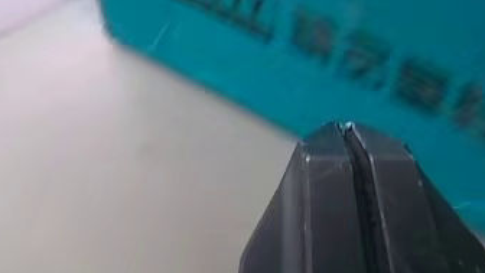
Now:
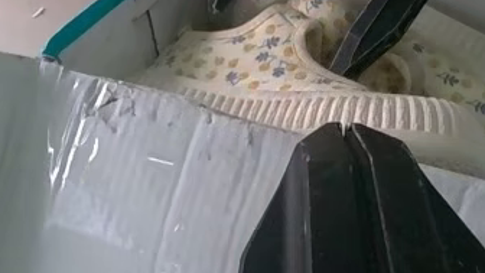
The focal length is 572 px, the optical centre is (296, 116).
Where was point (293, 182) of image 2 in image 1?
on the gripper
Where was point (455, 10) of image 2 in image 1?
out of view
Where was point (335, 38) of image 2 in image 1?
out of view
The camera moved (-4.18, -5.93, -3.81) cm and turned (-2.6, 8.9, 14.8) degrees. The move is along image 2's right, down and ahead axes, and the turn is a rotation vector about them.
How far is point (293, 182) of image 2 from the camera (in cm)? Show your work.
Same point in image 1: it moves with the camera, so can't triangulate
Depth ≈ 7.7 cm
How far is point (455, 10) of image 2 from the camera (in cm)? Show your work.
Same point in image 1: out of view, so can't triangulate
Depth ≈ 28.6 cm
